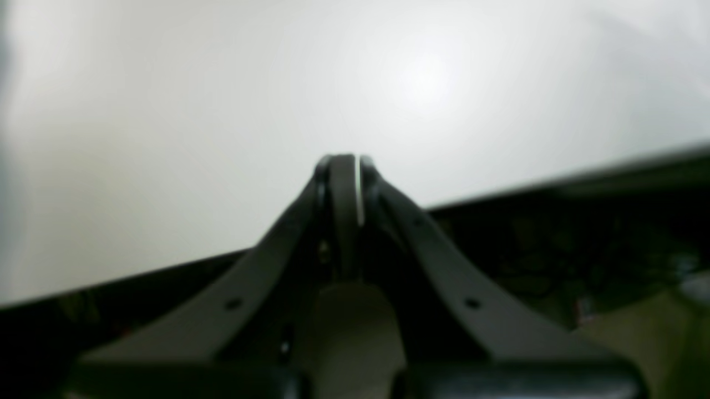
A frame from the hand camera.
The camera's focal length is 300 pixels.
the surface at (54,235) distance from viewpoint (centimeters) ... 15
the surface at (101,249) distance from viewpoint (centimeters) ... 15
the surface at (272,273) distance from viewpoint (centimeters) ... 7
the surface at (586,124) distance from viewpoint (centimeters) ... 19
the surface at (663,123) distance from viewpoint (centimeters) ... 20
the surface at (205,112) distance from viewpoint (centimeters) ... 16
